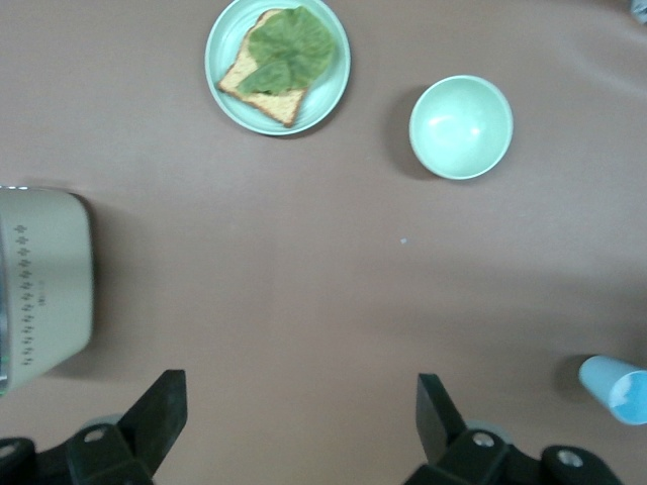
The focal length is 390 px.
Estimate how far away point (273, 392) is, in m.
0.617
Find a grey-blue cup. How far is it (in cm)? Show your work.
Pixel: (618, 388)
Endpoints: (612, 359), (612, 415)
Span in pixels = 415 - 359 = 56 px
Physical span ~ 8.0 cm
Depth = focal length * physical span / span in pixels = 390 * 8.0 / 56 = 55.7 cm
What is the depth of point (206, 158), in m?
0.578
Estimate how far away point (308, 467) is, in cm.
63.0
